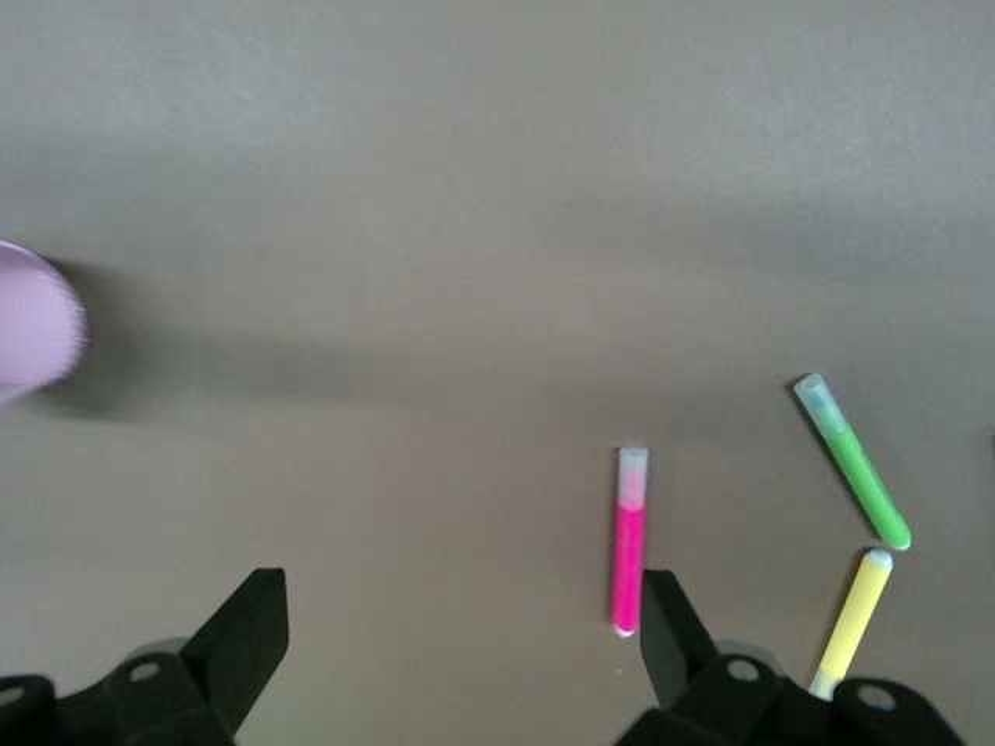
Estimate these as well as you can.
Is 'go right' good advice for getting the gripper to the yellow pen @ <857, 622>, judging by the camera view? yes
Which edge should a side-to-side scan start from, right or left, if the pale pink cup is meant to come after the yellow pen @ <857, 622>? right
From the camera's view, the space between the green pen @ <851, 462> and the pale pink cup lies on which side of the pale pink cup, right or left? right
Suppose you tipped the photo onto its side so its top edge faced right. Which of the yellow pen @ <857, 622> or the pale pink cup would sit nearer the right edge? the pale pink cup
